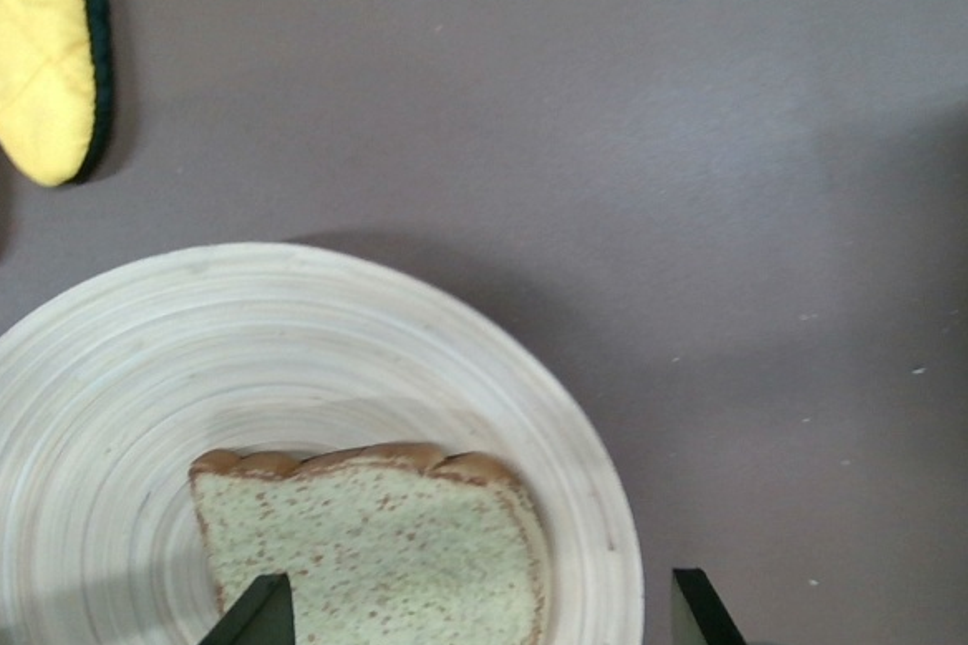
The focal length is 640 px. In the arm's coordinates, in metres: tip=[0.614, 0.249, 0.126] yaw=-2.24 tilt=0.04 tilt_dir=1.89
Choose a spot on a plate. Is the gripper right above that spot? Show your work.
Plate: pixel (237, 329)
Where the gripper would land: (500, 459)
Error right in the picture ≈ -0.102 m
Error up in the picture ≈ 0.055 m
Picture right, in the arm's axes = (cos(yaw), sin(yaw)) = (cos(-2.24), sin(-2.24)) = (-0.620, -0.784)
Picture up, in the arm's axes = (-sin(yaw), cos(yaw)) = (0.784, -0.620)
Move = error right × picture right + error up × picture up = -0.102 × (-0.620, -0.784) + 0.055 × (0.784, -0.620) = (0.106, 0.046) m
Goal = tip + move = (0.614, 0.249) + (0.106, 0.046) = (0.720, 0.295) m
Length of the move = √(0.106² + 0.046²) = 0.116 m
Lined up (within 0.02 m)? 0.116 ≥ 0.02, so no
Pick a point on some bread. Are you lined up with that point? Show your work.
Bread: pixel (372, 571)
Where the gripper would land: (500, 459)
Error right in the picture ≈ -0.056 m
Error up in the picture ≈ -0.049 m
Picture right, in the arm's axes = (cos(yaw), sin(yaw)) = (cos(-2.24), sin(-2.24)) = (-0.620, -0.784)
Picture up, in the arm's axes = (-sin(yaw), cos(yaw)) = (0.784, -0.620)
Move = error right × picture right + error up × picture up = -0.056 × (-0.620, -0.784) + (-0.049) × (0.784, -0.620) = (-0.004, 0.074) m
Goal = tip + move = (0.614, 0.249) + (-0.004, 0.074) = (0.610, 0.323) m
Length of the move = √((-0.004)² + 0.074²) = 0.074 m
Lined up (within 0.02 m)? 0.074 ≥ 0.02, so no
